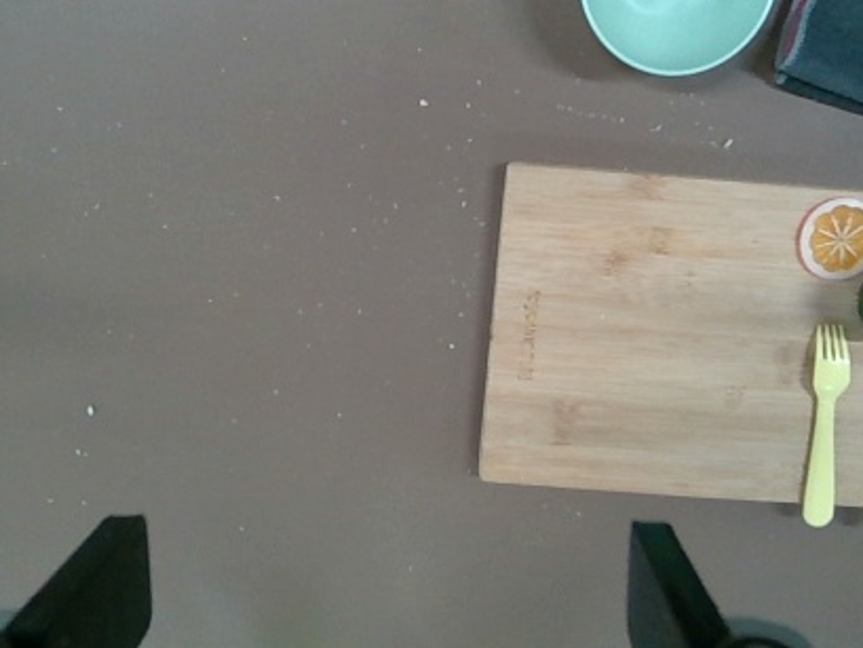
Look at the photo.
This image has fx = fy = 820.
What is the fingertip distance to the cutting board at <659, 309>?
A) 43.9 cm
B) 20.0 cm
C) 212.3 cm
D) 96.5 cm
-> A
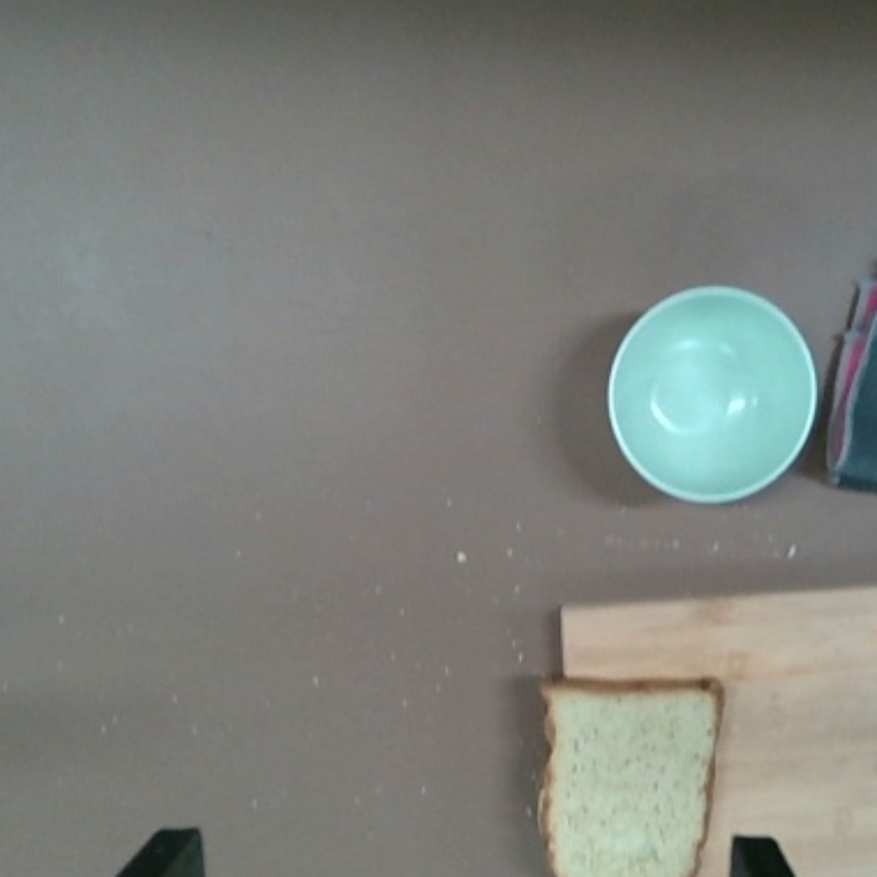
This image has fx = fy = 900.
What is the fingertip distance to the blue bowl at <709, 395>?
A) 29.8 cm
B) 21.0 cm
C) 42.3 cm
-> C
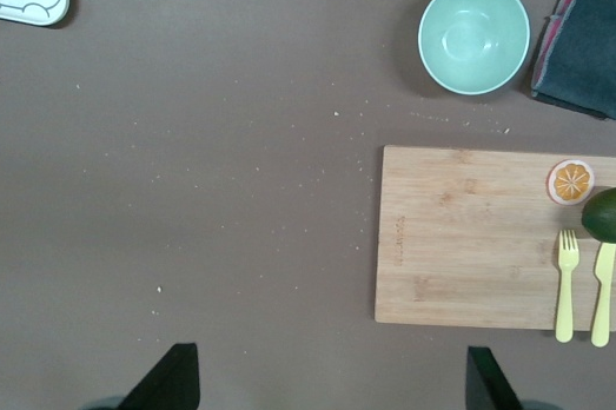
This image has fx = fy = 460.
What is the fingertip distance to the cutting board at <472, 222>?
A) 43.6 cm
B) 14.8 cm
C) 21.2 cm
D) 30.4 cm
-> A
